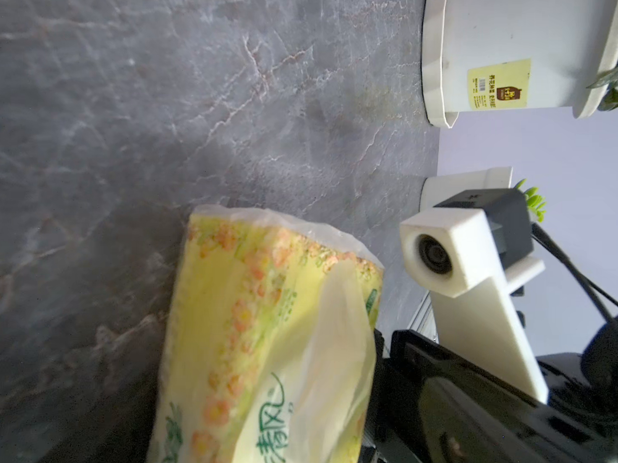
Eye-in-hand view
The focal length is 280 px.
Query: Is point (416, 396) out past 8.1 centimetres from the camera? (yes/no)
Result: yes
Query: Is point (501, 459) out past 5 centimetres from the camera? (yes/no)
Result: yes
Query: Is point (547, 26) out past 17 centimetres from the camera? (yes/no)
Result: yes
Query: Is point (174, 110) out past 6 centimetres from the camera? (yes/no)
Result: yes
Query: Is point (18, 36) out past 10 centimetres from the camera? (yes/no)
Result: no
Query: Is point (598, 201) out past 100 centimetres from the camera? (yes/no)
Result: no
